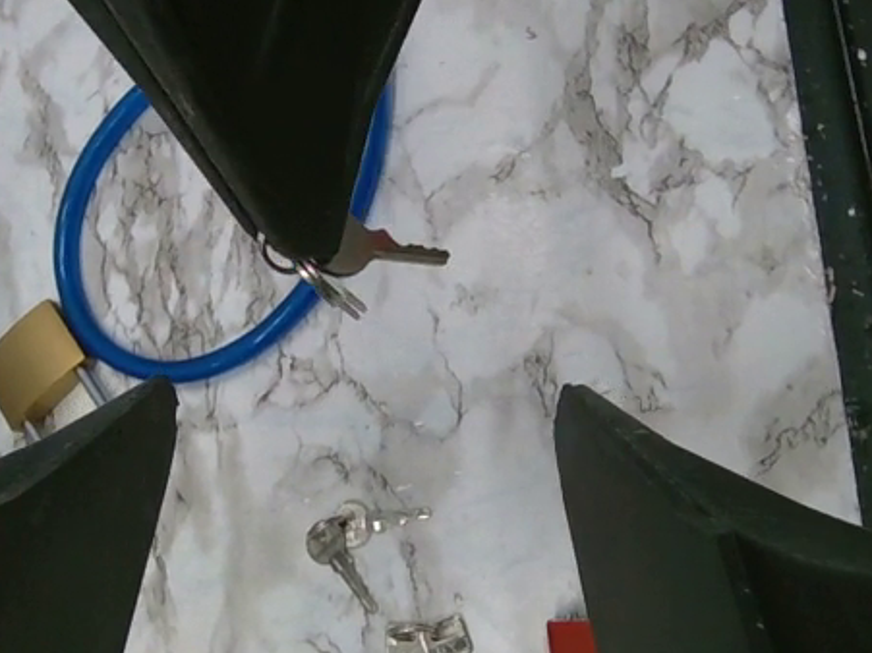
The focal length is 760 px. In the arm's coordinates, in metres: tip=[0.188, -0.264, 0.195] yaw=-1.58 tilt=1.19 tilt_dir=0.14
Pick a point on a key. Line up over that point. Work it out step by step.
Key: at (377, 248)
Where the gripper would land: (536, 474)
Offset right in the image ≈ 0.004 m
Offset up in the image ≈ 0.032 m
Image right, in the arm's axes = (cos(yaw), sin(yaw)) = (cos(-1.58), sin(-1.58)) = (-0.009, -1.000)
Image up, in the arm's axes = (-sin(yaw), cos(yaw)) = (1.000, -0.009)
Move = offset right · image right + offset up · image up = 0.004 · (-0.009, -1.000) + 0.032 · (1.000, -0.009) = (0.032, -0.004) m
Goal = tip + move = (0.188, -0.264) + (0.032, -0.004) = (0.220, -0.268) m
Length of the move = √(0.032² + (-0.004)²) = 0.032 m
Already lined up (within 0.02 m)? 0.032 ≥ 0.02, so no
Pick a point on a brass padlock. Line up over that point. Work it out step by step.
Brass padlock: at (31, 364)
Where the gripper would land: (536, 474)
Offset right in the image ≈ -0.256 m
Offset up in the image ≈ 0.062 m
Image right, in the arm's axes = (cos(yaw), sin(yaw)) = (cos(-1.58), sin(-1.58)) = (-0.009, -1.000)
Image up, in the arm's axes = (-sin(yaw), cos(yaw)) = (1.000, -0.009)
Move = offset right · image right + offset up · image up = -0.256 · (-0.009, -1.000) + 0.062 · (1.000, -0.009) = (0.064, 0.255) m
Goal = tip + move = (0.188, -0.264) + (0.064, 0.255) = (0.252, -0.009) m
Length of the move = √(0.064² + 0.255²) = 0.263 m
Already lined up (within 0.02 m)? 0.263 ≥ 0.02, so no
